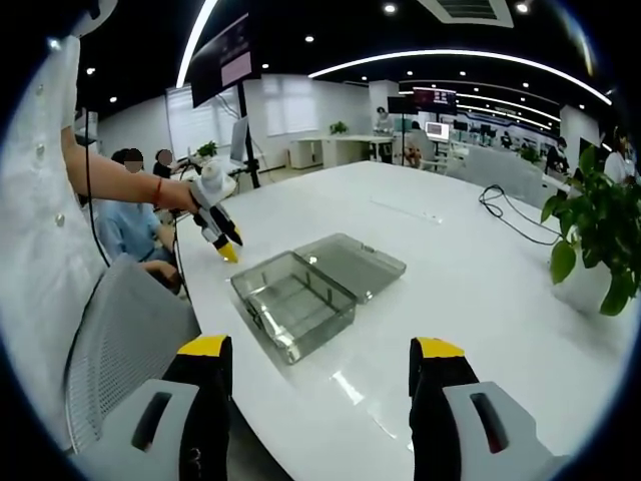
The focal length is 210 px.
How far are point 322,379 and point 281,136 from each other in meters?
5.586

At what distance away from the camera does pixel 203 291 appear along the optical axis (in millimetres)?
352

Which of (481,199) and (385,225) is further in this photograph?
(481,199)

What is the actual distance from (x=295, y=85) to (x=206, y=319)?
608.5cm

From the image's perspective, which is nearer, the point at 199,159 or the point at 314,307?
the point at 314,307

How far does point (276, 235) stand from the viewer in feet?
1.673

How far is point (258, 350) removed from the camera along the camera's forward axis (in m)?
0.247

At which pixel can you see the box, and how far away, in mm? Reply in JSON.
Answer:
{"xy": [295, 301], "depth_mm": 320}

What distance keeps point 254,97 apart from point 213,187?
17.576ft

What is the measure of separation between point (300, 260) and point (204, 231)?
0.640 feet

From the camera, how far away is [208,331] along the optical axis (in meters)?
0.272

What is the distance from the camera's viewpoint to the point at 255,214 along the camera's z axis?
645 millimetres

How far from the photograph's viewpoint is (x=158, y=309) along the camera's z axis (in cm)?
23.2

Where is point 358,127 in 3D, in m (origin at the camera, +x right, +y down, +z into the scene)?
(1.182, -3.762, 5.959)

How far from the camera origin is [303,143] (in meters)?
4.571

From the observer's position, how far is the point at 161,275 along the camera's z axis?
0.769 meters

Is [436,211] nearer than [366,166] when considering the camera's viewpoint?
Yes

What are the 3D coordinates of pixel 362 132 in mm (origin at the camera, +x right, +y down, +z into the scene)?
(1316, -3620, 6035)
